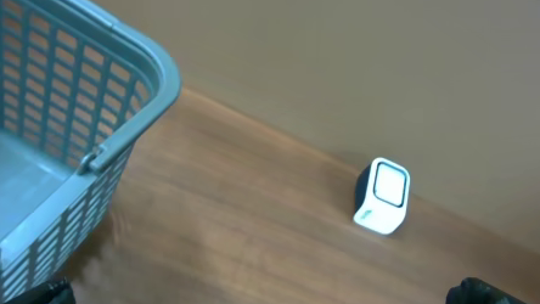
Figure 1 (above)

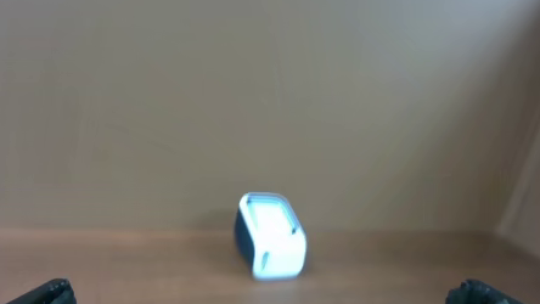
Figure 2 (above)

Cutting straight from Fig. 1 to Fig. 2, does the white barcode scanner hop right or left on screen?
left
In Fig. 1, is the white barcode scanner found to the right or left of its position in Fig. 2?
right
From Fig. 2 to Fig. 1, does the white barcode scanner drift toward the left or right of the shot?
right
